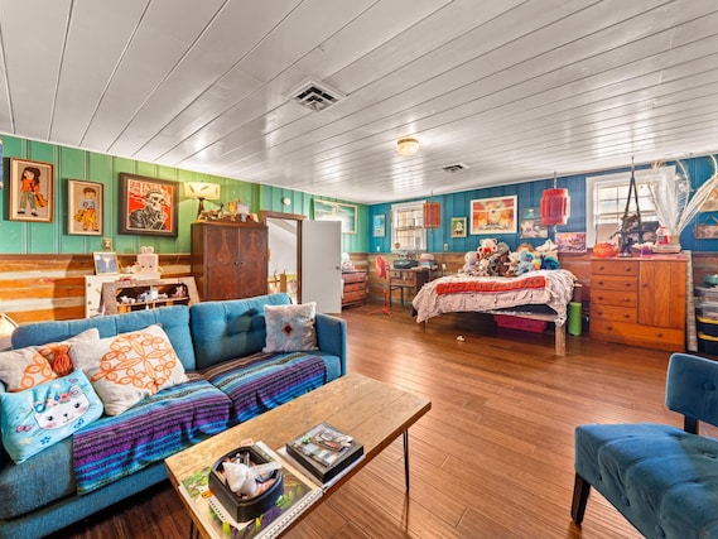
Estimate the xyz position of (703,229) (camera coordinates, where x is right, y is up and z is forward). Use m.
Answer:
(4.22, 0.49, 3.61)

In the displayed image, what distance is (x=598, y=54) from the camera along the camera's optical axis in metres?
1.75

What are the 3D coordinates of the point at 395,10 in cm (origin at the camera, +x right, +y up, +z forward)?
(18, 124, 143)

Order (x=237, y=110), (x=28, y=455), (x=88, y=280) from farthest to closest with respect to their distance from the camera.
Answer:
(x=88, y=280) > (x=237, y=110) > (x=28, y=455)

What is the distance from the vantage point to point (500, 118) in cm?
261

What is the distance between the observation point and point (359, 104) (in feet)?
7.69

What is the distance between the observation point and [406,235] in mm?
6652

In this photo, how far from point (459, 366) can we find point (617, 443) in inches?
79.0

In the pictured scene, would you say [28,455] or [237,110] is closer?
[28,455]

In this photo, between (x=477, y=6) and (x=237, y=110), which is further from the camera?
(x=237, y=110)

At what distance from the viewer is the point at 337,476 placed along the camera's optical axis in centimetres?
105

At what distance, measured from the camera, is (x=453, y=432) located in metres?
2.01

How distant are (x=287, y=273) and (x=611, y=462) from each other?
213 inches

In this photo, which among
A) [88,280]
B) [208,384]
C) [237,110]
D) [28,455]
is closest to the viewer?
[28,455]

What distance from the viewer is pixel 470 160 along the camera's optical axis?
152 inches

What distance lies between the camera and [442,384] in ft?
8.97

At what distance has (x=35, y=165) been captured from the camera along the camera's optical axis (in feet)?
10.5

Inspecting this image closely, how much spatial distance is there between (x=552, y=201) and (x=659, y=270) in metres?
1.52

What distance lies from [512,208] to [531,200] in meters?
0.31

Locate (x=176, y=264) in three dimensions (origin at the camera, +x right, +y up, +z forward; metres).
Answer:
(-2.60, 0.07, 4.29)

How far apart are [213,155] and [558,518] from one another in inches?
171

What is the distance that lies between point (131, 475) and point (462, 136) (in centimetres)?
354

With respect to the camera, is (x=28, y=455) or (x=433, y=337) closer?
(x=28, y=455)
